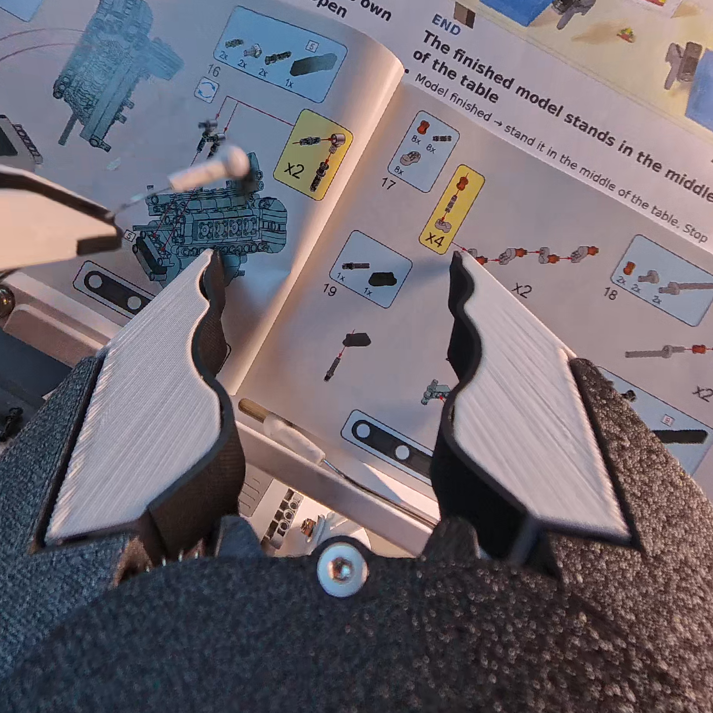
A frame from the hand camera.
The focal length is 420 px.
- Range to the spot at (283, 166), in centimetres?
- 13.3 cm
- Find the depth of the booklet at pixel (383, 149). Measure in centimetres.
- 13.9 cm
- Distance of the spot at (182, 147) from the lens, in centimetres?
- 12.7 cm
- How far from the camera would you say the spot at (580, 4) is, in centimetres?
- 13.6 cm
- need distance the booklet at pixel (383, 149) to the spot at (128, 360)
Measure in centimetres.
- 10.6 cm
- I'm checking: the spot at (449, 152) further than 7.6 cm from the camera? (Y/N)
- Y
